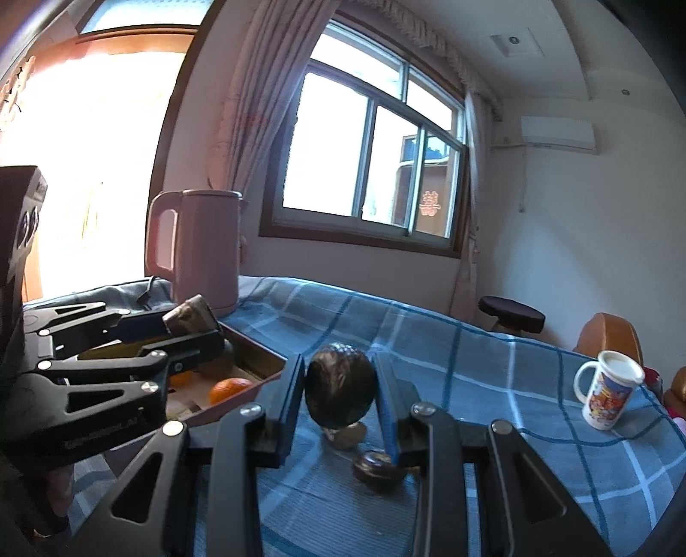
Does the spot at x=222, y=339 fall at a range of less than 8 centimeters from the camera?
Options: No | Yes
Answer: No
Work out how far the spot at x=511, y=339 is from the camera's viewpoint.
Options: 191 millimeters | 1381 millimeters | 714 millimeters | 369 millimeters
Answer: 369 millimeters
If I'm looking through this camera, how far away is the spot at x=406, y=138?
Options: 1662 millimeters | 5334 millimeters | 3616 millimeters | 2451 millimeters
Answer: 1662 millimeters
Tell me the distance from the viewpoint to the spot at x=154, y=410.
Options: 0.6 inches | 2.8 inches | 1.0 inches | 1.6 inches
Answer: 2.8 inches
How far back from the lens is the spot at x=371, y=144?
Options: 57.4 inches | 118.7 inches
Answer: 57.4 inches
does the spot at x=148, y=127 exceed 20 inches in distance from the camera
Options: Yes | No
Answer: Yes
